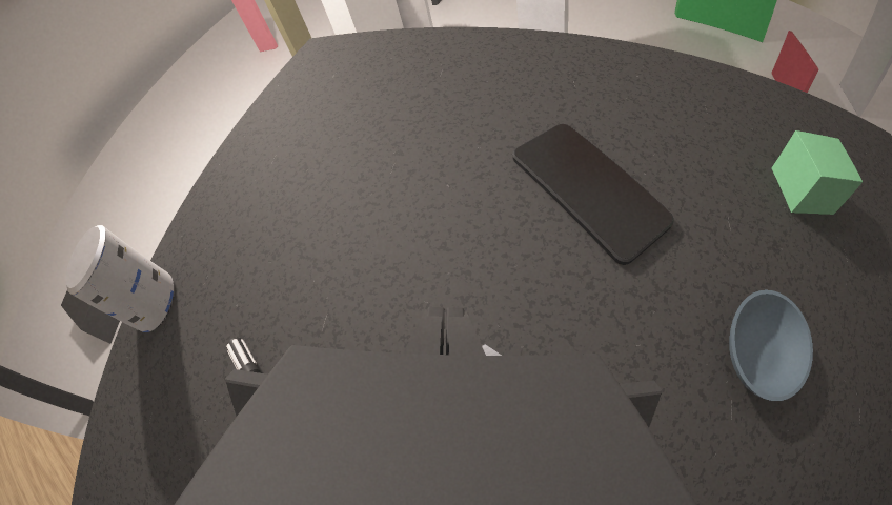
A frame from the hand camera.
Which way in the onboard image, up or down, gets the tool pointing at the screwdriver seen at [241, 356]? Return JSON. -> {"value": "down"}
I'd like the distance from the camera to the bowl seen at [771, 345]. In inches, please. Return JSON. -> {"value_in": 7.9}
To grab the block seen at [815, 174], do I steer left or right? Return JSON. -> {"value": "right"}
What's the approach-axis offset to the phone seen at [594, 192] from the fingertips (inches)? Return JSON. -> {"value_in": 6.1}
